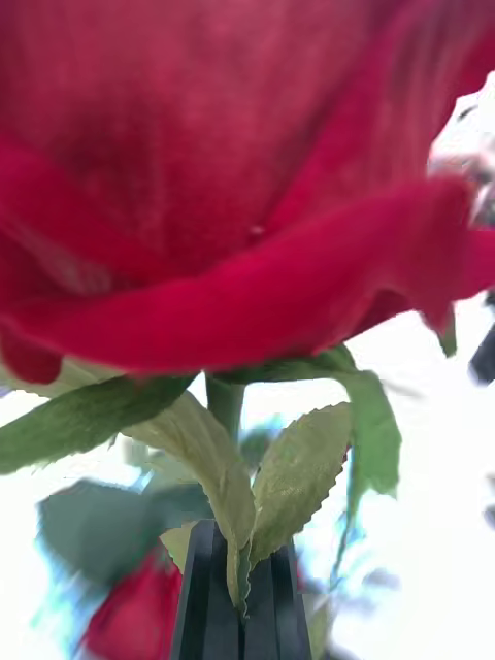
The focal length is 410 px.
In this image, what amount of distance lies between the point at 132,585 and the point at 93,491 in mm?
85

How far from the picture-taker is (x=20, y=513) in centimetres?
37.4

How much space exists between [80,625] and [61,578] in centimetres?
3.2

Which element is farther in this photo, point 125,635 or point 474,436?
point 474,436

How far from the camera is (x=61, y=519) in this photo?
301mm

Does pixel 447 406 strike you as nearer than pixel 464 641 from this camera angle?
No

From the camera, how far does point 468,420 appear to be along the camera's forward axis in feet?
1.988

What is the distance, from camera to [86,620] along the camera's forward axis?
10.56 inches

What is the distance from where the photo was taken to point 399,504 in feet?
1.505

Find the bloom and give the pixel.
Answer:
(227, 175)

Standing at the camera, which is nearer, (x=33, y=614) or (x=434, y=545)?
(x=33, y=614)

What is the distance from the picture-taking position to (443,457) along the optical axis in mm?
533

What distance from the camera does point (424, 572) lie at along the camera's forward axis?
0.396 metres

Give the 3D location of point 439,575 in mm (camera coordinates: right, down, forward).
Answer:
(193, 244, 397)

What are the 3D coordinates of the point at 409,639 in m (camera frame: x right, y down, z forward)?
(0.142, 0.267, 0.344)

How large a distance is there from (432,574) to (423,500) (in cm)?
8.7

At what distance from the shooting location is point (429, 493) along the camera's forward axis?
1.570ft

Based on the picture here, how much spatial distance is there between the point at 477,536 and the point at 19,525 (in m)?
0.472
